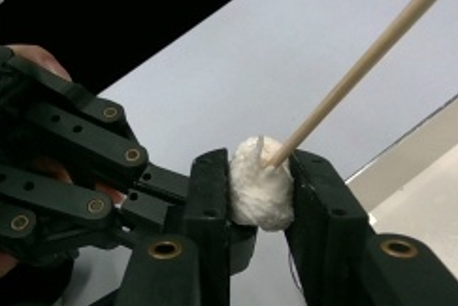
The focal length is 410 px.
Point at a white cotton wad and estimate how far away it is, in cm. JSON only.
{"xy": [261, 184], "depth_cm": 9.1}
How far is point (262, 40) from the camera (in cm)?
36.2
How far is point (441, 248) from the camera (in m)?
0.157
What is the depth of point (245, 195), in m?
0.091
